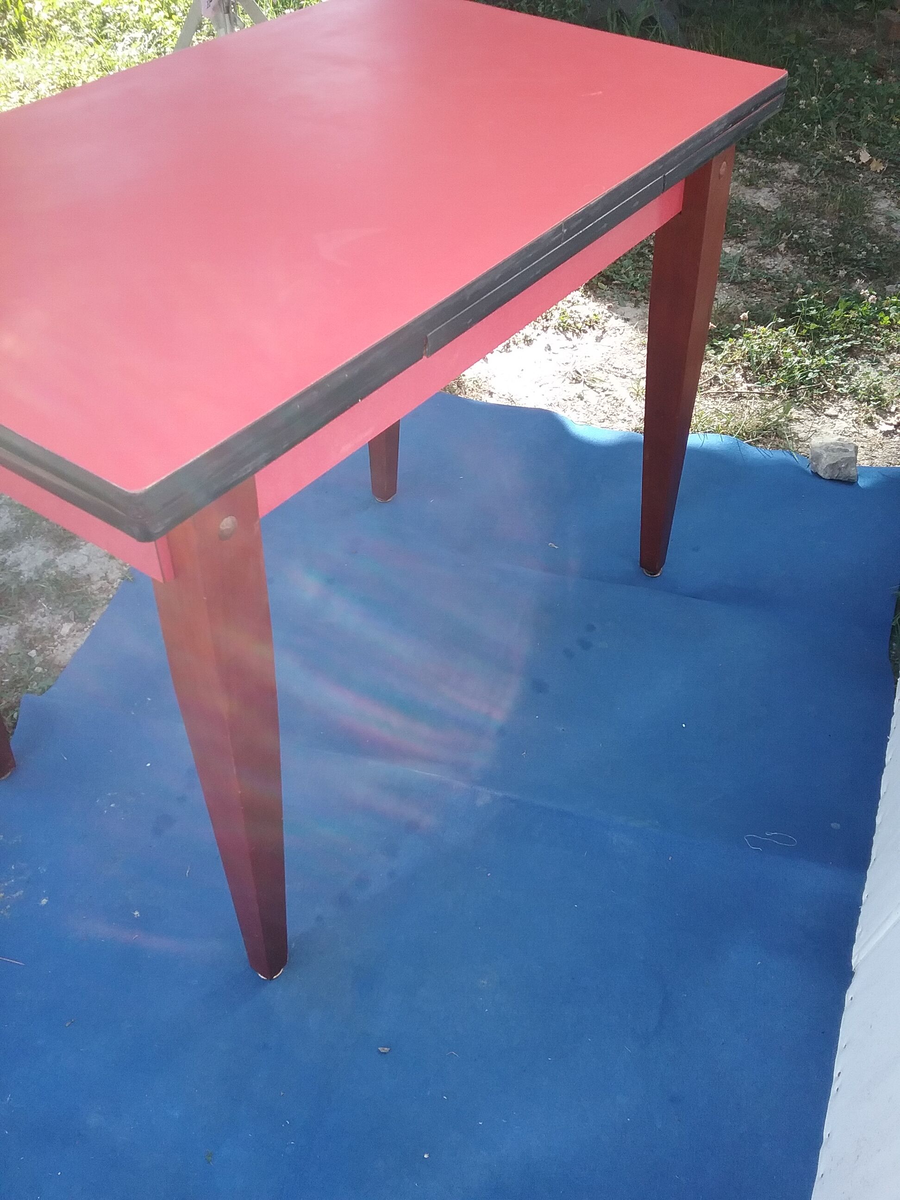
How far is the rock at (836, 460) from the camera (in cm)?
195.2
